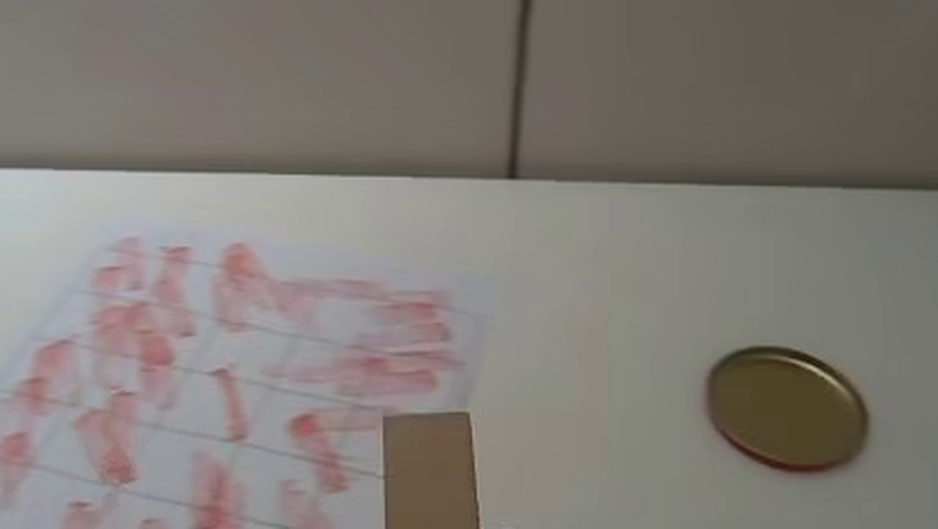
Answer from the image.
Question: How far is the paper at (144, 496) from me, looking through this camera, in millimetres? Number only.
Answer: 347

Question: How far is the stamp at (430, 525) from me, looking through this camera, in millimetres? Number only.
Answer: 167

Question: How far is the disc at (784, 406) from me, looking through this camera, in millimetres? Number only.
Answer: 377

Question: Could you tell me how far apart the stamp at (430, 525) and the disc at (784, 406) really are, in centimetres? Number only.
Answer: 26.1

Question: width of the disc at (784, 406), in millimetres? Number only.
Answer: 69

